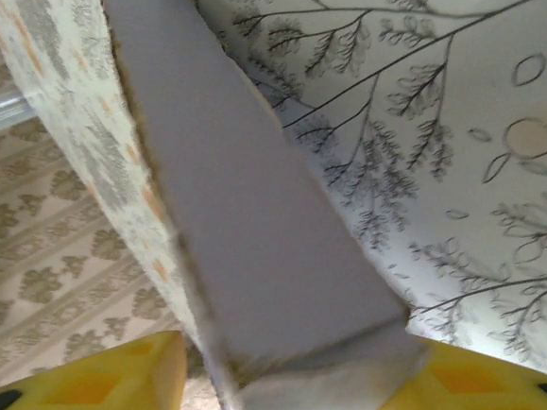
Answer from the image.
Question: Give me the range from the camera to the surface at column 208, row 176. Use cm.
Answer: 8.0 cm

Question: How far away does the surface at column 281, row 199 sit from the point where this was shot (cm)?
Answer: 7.8 cm

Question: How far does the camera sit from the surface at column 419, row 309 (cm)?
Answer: 12.9 cm

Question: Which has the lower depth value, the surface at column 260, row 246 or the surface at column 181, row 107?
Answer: The surface at column 260, row 246

